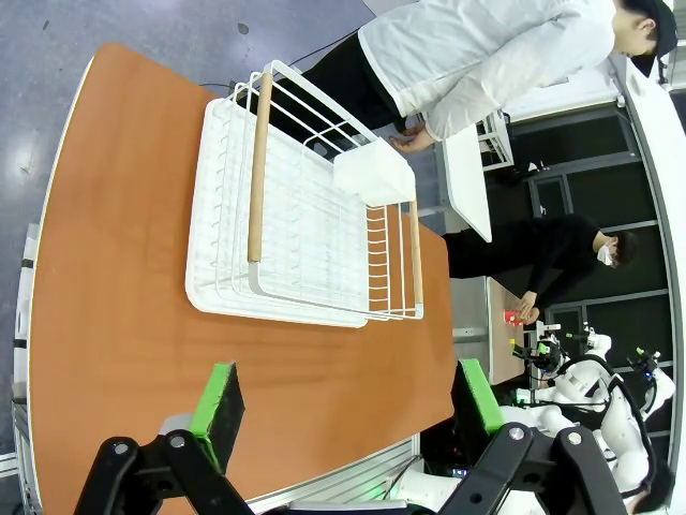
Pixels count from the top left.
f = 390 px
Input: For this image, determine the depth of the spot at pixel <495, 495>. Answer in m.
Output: 0.07 m
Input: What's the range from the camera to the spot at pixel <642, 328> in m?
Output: 2.62 m
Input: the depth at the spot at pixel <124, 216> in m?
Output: 0.40 m
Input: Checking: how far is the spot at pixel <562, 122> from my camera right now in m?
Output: 3.39 m
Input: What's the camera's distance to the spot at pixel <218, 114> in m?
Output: 0.53 m
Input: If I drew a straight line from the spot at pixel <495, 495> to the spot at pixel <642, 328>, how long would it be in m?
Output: 3.65 m
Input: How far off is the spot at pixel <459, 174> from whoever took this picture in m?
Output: 1.48 m
